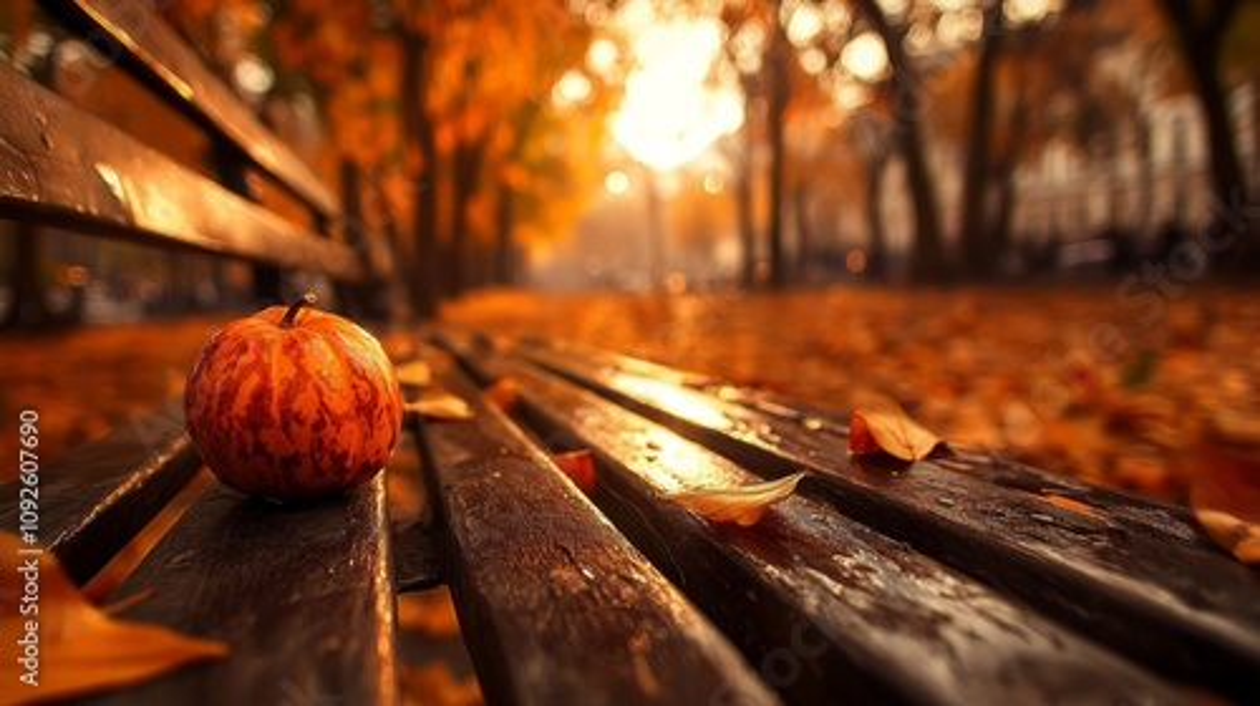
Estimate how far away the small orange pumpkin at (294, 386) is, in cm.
40.6
